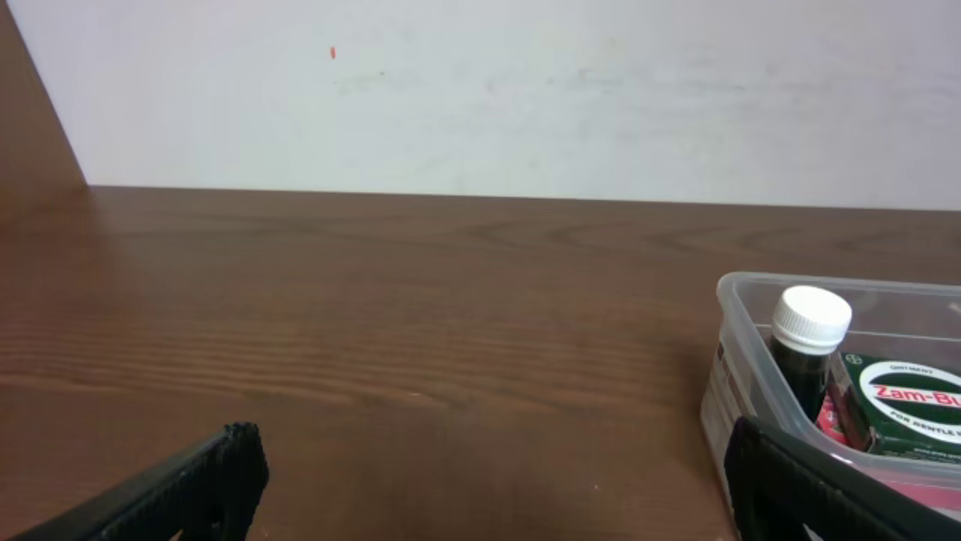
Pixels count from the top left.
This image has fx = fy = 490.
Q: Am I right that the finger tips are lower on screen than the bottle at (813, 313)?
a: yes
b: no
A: a
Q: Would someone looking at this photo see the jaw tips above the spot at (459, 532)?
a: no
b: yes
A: b
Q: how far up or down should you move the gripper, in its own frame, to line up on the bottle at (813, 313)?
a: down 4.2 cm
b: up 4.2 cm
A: a
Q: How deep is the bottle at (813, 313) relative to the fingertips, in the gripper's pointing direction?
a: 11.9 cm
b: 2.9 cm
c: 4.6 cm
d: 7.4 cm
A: a
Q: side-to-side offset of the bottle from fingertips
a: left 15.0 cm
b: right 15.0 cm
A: b
